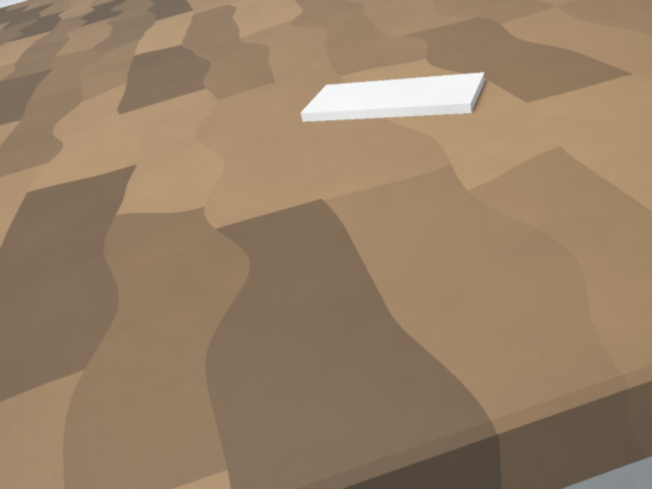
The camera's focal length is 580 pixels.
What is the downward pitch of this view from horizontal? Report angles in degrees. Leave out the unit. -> 33
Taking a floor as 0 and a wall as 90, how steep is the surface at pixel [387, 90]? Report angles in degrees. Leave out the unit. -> 0
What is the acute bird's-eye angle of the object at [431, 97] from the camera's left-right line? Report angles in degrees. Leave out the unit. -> 22
